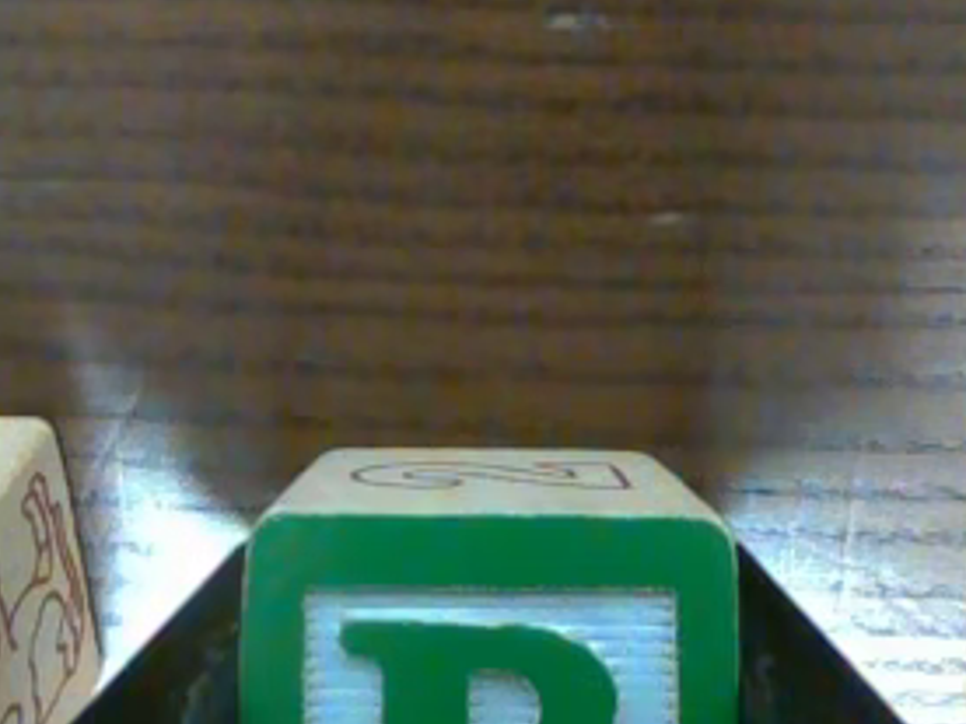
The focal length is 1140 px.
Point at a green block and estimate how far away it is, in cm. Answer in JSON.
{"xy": [495, 589], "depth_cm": 7.0}
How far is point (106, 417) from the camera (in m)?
0.099
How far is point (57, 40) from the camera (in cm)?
8.8
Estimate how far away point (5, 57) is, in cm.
8.9
